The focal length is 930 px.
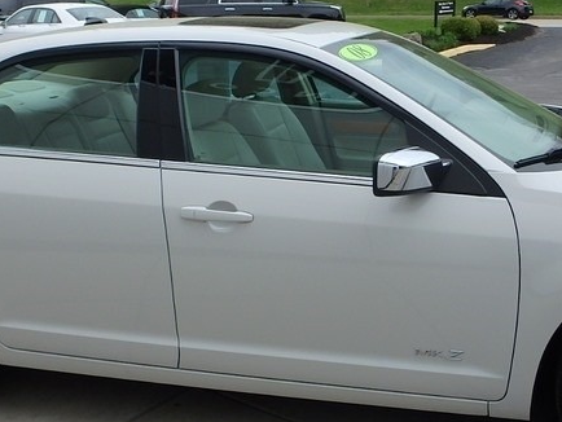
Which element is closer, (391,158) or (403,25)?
(391,158)

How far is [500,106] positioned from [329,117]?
0.85 m

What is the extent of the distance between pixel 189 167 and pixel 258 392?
867 millimetres

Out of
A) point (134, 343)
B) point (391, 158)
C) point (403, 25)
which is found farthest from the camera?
point (403, 25)

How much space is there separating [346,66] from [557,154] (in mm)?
836

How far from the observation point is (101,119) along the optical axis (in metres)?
3.59

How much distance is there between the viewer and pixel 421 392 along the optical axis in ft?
10.6

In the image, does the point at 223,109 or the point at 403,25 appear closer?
the point at 223,109

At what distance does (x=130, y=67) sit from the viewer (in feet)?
11.8

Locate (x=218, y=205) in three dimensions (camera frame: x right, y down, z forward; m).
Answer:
(-0.22, -0.02, 3.30)

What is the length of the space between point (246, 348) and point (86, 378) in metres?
1.15

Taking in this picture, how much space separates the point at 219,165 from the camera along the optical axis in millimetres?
3369

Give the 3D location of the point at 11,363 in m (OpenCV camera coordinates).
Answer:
(-1.06, 0.59, 3.81)

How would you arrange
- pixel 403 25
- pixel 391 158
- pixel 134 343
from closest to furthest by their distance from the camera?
1. pixel 391 158
2. pixel 134 343
3. pixel 403 25

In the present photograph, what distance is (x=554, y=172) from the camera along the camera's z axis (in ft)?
10.1

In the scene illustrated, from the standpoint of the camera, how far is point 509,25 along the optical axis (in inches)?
1033

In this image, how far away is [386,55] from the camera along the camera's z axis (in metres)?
3.68

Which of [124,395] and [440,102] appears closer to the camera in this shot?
[440,102]

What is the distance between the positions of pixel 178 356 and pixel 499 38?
22467mm

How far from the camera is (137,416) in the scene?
387 centimetres

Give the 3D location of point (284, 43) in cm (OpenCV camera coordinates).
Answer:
(1, -63, 344)

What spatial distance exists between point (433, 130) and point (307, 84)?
523mm

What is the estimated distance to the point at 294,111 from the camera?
11.1 ft
